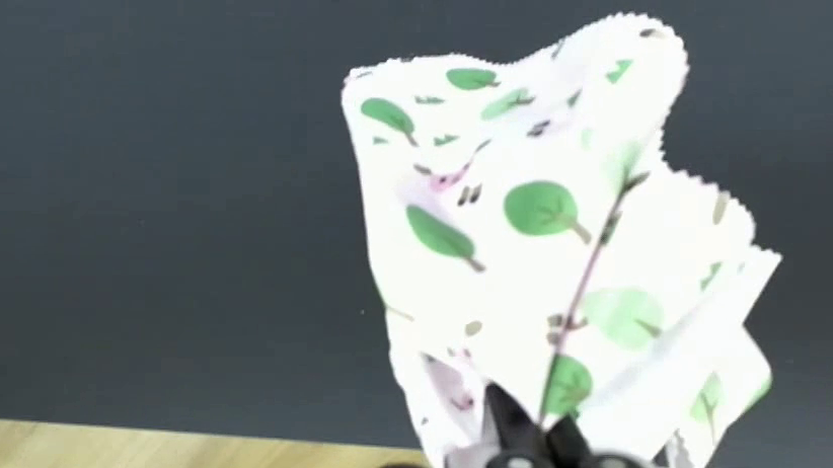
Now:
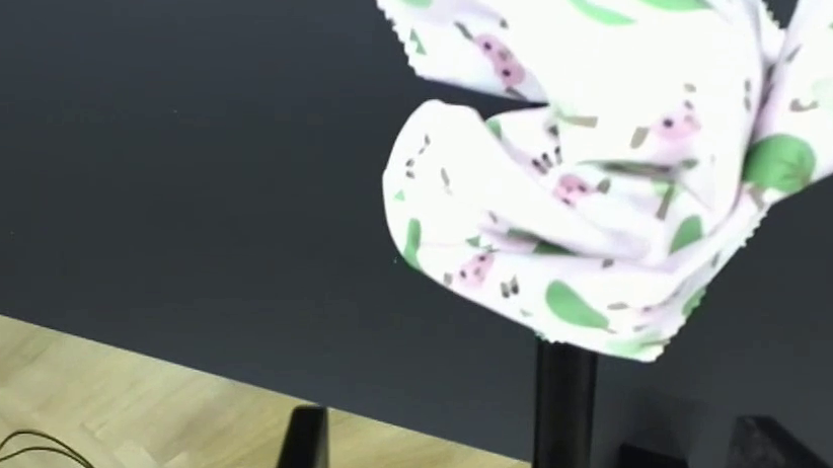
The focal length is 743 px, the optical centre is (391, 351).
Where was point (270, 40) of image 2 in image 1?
[211, 150]
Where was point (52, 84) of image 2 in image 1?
[24, 219]
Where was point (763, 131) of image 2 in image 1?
moved
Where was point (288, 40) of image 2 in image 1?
[227, 147]
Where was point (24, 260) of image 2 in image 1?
[29, 371]
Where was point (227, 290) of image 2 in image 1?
[217, 363]
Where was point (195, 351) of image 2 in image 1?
[199, 419]
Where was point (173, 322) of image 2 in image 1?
[174, 399]
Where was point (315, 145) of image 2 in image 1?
[269, 229]
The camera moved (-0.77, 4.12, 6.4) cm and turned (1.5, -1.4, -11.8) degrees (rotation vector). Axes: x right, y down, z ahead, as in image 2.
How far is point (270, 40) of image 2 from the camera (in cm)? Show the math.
Same point in image 1: (211, 150)
Lens distortion: small
Without the rotation = (211, 150) rotated by (-1.5, 1.4, 11.8) degrees = (273, 141)
Shift in y = 141 - 40 = 101 px
Pixels from centre = 141 - 351 = -210 px
Depth = (focal length * move down - pixels from centre * move ahead) / shift = (743 * 4.12 - (-210) * 6.4) / 101 = (3061.16 - (-1344)) / 101 = 4405.16 / 101 = 43.6 cm
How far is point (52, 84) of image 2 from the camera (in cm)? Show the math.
Same point in image 1: (24, 219)
Lens distortion: small
Without the rotation = (24, 219) rotated by (-1.5, 1.4, 11.8) degrees = (80, 171)
Shift in y = 171 - 84 = 87 px
Pixels from centre = 171 - 351 = -180 px
Depth = (focal length * move down - pixels from centre * move ahead) / shift = (743 * 4.12 - (-180) * 6.4) / 87 = (3061.16 - (-1152)) / 87 = 4213.16 / 87 = 48.4 cm
